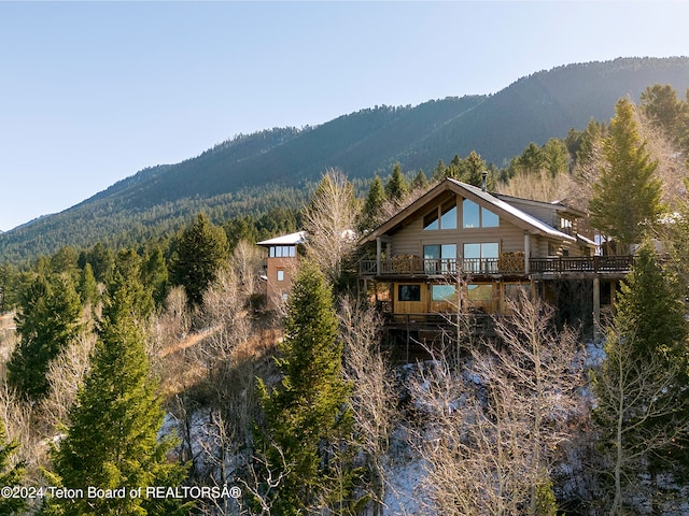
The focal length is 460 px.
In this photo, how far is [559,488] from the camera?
16203 mm

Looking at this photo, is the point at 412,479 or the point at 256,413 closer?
the point at 412,479

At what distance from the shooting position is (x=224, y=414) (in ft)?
74.5

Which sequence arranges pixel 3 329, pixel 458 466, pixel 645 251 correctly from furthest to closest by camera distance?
pixel 3 329
pixel 645 251
pixel 458 466

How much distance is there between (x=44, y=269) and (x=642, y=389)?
8457cm

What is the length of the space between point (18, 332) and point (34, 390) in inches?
650

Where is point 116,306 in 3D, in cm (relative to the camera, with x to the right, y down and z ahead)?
(-1106, 238, 2252)

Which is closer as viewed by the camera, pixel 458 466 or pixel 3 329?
pixel 458 466

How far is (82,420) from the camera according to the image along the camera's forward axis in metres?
13.2

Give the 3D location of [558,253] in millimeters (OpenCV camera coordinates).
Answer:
(12211, -277, 26484)

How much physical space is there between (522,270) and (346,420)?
11942 millimetres

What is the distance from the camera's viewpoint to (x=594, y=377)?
13.8 meters

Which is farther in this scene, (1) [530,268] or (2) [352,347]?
(1) [530,268]

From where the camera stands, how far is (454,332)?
901 inches

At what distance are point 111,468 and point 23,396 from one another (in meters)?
18.6

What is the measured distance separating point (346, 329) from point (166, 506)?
33.2 feet

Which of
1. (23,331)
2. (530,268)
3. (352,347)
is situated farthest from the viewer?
(23,331)

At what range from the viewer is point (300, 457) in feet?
50.4

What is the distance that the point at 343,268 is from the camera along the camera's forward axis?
1050 inches

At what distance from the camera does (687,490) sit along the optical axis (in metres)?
13.3

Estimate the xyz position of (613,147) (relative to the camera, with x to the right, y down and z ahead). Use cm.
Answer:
(1518, -623, 2619)

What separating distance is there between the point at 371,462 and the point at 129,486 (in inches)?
327

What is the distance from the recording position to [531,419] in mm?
16188
